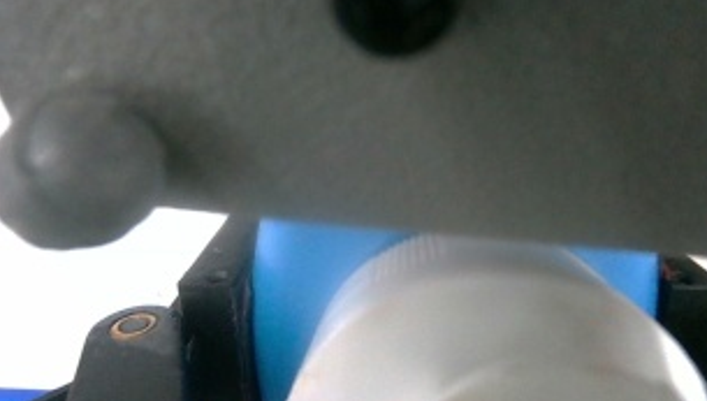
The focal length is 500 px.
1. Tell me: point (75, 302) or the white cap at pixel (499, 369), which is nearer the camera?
the white cap at pixel (499, 369)
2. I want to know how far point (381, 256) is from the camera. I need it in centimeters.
6.5 cm
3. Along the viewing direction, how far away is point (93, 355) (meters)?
0.066 m
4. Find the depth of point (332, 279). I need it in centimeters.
6.7 cm
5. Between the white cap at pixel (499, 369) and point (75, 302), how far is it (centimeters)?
36.6 cm
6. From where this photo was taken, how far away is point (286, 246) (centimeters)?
7.1 cm
